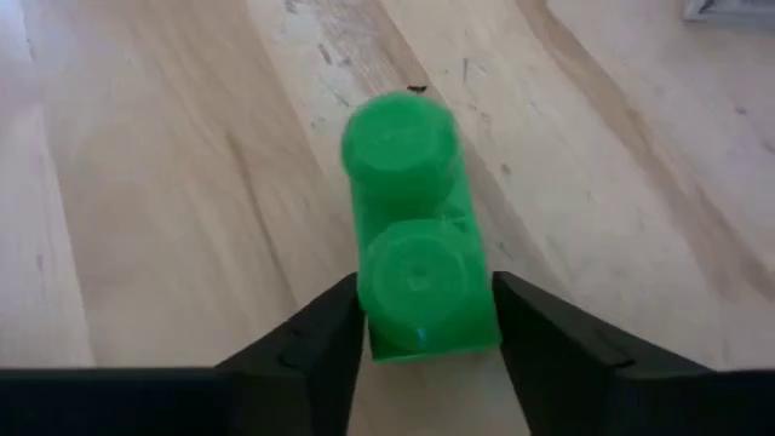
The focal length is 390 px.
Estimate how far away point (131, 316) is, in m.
0.122
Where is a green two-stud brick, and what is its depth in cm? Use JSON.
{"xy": [415, 262], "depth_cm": 8.1}
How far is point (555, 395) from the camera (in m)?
0.072
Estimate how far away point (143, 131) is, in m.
0.140
